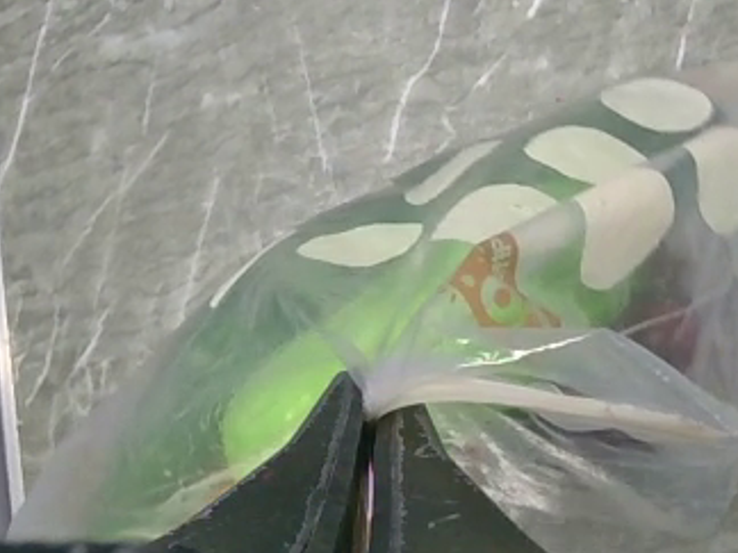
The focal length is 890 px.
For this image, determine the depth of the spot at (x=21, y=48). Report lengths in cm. The spot at (x=21, y=48) appears at a camera distance of 52.4 cm.
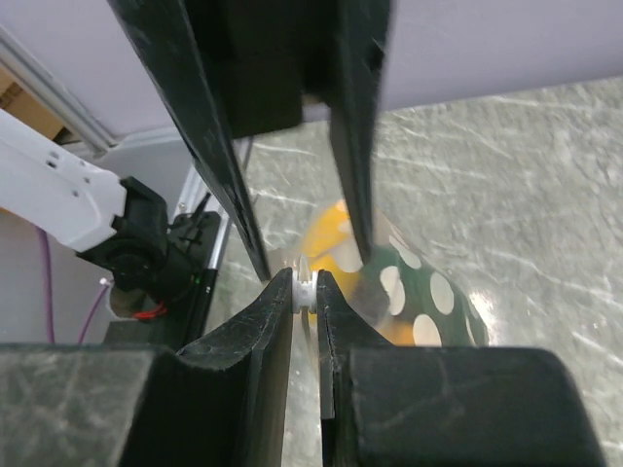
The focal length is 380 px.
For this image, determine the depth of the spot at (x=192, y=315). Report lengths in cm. The spot at (x=192, y=315) appears at a camera distance of 43.6 cm.
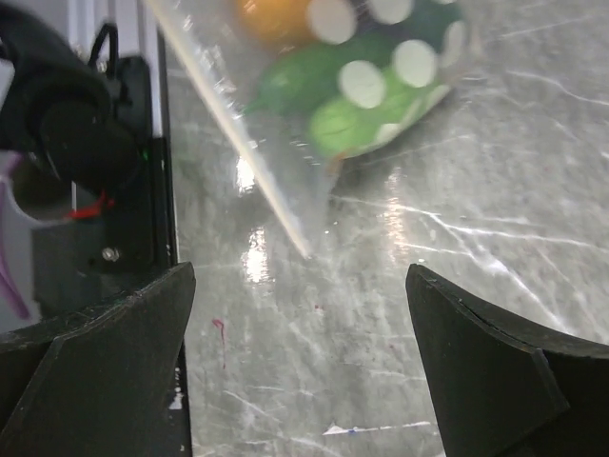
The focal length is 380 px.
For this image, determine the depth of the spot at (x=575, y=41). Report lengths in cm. The spot at (x=575, y=41) appears at a camera distance of 32.2 cm.
